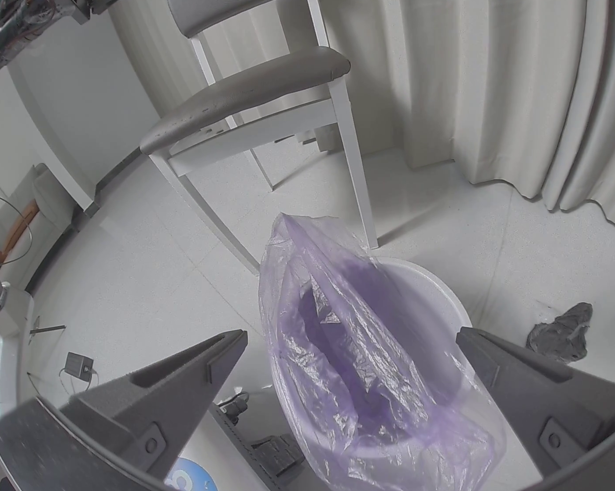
Operator: please estimate depth for pixel <314, 423>
(Unit: inches) Just the number.
Robot: 7.4
Operator: camera to pixel <184, 84> distance pls
(Unit: inches) Just the number.
Robot: 55.2
Operator: Pixel <484, 28> is how far from the camera in inches? Just the number.
Robot: 9.5
Operator: How far away does pixel <276, 177> sit from the point where this was shot in inches? Just the number.
Robot: 36.6
